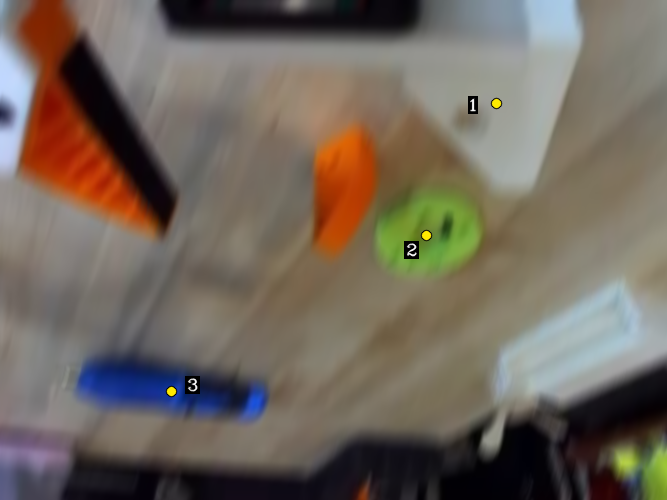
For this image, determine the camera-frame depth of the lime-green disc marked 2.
I'd say 0.446 m.

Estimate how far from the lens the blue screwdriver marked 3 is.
That's 0.569 m.

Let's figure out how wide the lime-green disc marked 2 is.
Around 0.091 m, I'd say.

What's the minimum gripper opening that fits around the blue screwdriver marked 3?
0.048 m

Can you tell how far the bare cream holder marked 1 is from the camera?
Somewhere near 0.103 m.

